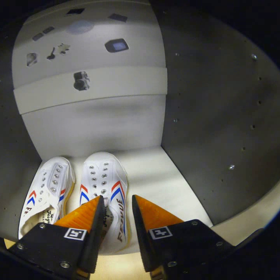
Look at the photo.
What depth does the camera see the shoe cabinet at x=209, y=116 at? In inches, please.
about 7 inches
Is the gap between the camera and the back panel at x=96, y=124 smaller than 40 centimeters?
yep
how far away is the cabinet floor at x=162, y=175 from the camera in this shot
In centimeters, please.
about 26 centimeters
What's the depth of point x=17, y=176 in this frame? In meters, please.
about 0.16 meters
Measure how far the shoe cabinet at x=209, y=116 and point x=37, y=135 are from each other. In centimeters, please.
about 36 centimeters
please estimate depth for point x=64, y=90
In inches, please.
about 8 inches
